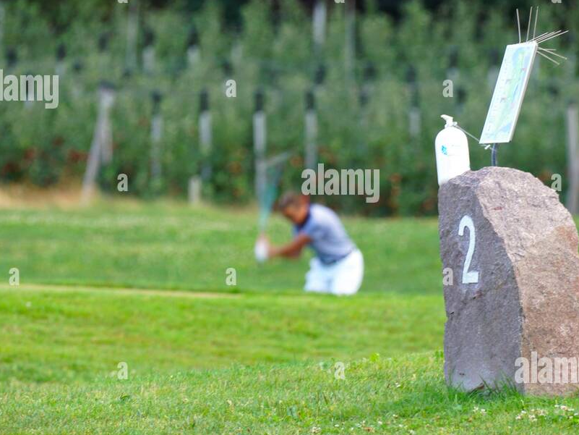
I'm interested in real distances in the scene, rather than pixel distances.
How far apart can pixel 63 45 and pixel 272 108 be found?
733 cm

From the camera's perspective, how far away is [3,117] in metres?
28.0

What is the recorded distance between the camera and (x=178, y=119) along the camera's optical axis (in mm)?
28070

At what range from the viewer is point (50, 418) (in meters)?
9.55

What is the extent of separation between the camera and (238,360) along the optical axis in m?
14.1

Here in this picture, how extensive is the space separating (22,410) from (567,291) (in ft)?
12.9

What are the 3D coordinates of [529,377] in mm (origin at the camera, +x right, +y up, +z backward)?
(1573, -1048, -9042)

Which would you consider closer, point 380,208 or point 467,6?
point 380,208

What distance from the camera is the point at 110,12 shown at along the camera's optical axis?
39.3 metres

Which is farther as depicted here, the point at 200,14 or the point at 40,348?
the point at 200,14

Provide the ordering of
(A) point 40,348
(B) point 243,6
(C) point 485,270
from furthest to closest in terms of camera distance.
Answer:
(B) point 243,6
(A) point 40,348
(C) point 485,270

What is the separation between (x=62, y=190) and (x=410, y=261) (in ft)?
28.2

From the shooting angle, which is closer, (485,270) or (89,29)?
(485,270)

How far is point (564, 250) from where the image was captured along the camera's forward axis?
906 cm

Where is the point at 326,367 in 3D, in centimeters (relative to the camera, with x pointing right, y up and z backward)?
(30, -122, -1126)

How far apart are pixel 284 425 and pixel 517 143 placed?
734 inches

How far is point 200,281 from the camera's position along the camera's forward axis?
2011 cm

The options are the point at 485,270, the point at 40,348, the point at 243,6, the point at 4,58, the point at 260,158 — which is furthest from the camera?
the point at 243,6

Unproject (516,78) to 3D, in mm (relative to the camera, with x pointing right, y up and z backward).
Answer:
(1577, 965, -9589)

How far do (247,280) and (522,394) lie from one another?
1164cm

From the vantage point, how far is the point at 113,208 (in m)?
26.4

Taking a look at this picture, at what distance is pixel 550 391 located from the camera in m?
9.10

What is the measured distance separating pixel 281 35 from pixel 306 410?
80.8 feet
